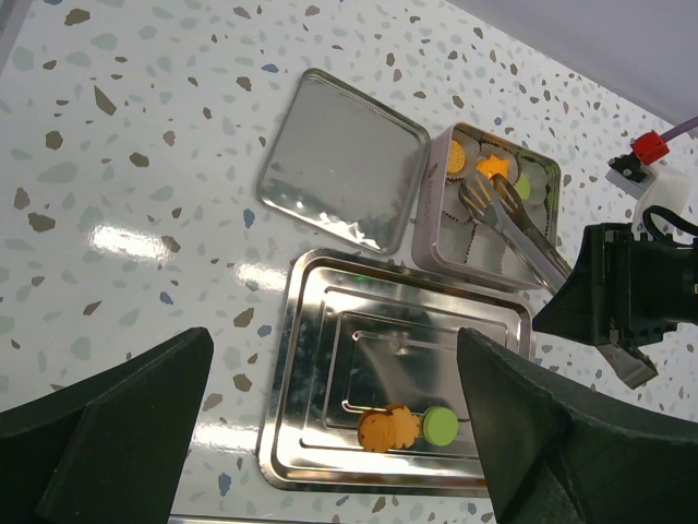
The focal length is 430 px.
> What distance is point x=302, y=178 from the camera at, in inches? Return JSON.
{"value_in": 19.5}
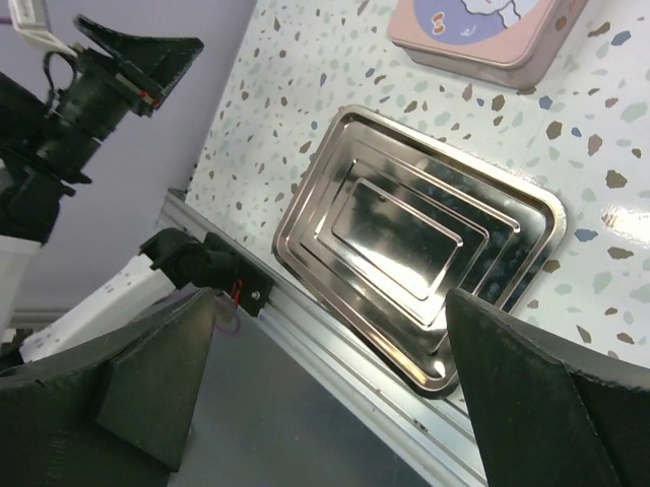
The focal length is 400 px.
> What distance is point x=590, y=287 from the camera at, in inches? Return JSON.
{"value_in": 14.6}
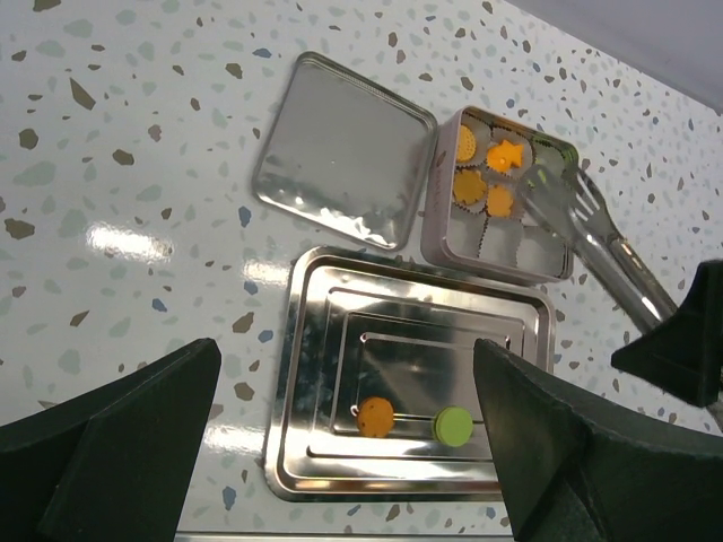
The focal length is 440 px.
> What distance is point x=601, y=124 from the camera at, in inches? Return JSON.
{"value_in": 26.1}
